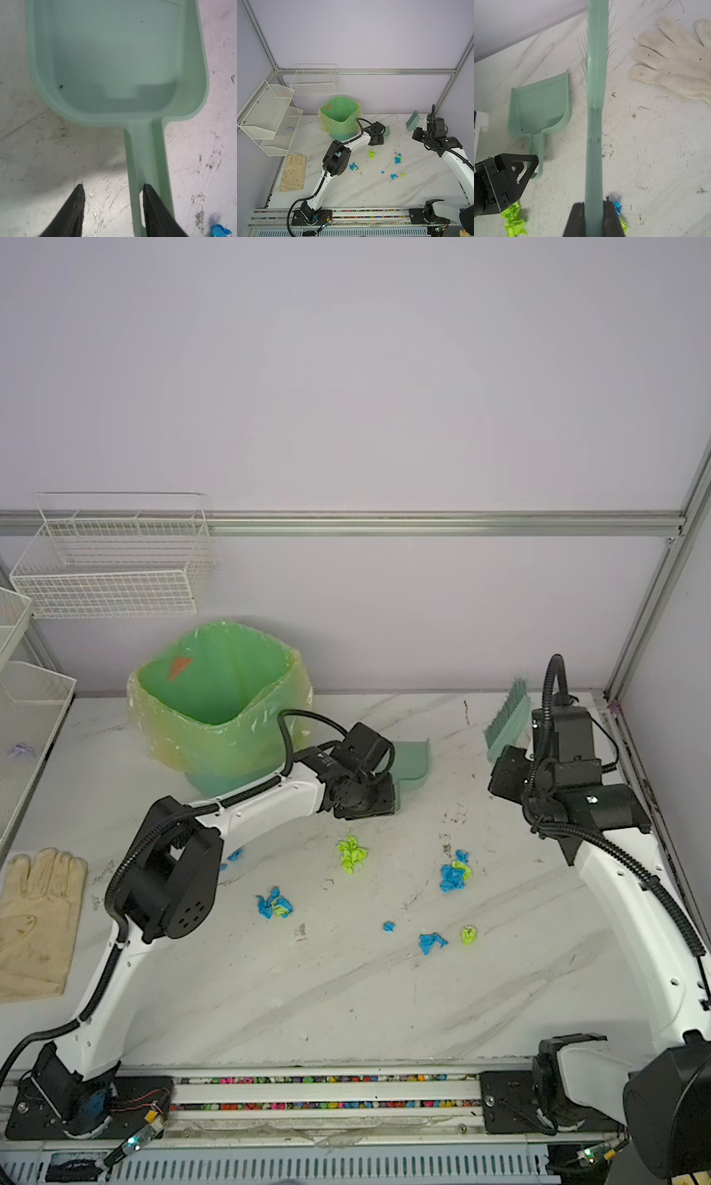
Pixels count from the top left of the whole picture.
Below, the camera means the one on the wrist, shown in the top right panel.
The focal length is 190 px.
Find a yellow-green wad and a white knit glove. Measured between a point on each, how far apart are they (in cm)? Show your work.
Yellow-green wad: pixel (513, 222), depth ≈ 33.5 cm
White knit glove: pixel (690, 66), depth ≈ 33.1 cm
Difference in the image plane ≈ 40.3 cm
Depth difference = 33.5 - 33.1 = 0.4 cm
Total distance = √(difference in the image plane² + depth difference²) = √(40.3² + 0.4²) = 40.3 cm
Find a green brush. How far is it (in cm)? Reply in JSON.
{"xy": [595, 87], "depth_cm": 9.3}
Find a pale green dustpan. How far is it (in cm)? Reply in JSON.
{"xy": [539, 107], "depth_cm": 41.5}
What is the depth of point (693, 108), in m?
0.32
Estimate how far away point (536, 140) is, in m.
0.36
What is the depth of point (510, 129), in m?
0.41
